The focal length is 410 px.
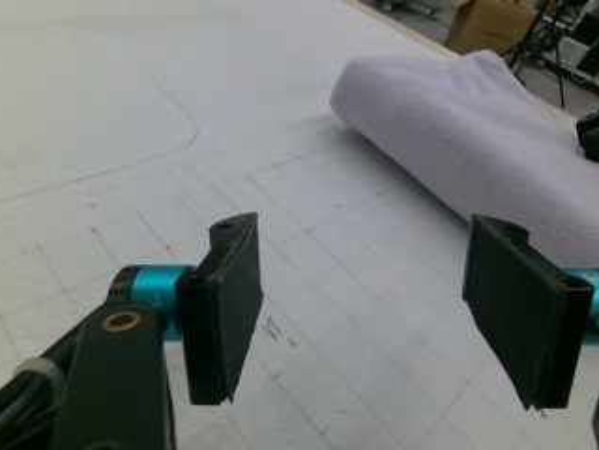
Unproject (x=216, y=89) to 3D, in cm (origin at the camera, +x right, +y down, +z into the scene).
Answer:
(-5.6, -9.2, 28.0)

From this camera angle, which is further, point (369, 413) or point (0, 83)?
point (0, 83)

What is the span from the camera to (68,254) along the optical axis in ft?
0.53

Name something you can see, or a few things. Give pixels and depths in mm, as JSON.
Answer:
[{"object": "towel", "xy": [489, 149], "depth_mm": 210}]

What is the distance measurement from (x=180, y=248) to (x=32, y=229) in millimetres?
57

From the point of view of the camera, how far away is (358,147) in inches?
10.48

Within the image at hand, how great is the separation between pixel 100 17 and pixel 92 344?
33.7 centimetres

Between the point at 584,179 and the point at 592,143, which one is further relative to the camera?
the point at 592,143

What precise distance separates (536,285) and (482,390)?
0.10 metres

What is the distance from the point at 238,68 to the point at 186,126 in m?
0.10

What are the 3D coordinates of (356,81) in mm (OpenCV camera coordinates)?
(35, -86, 243)

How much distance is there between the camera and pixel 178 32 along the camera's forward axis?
1.095 feet

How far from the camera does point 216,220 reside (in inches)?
7.52

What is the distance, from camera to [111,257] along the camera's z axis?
0.539 ft

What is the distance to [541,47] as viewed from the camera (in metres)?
2.60

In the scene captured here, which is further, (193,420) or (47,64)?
(47,64)

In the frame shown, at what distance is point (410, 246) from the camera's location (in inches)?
8.10

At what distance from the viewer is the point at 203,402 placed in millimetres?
75
